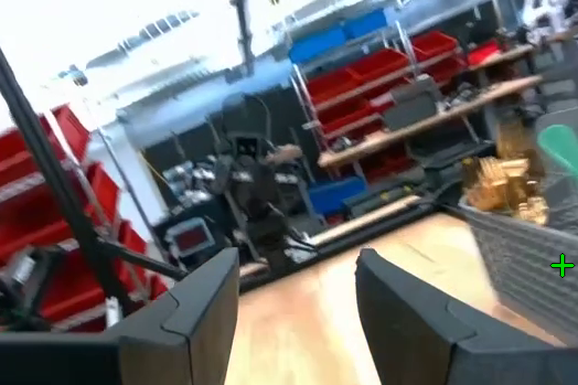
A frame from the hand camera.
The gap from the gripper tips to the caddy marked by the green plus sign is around 12.6 in.
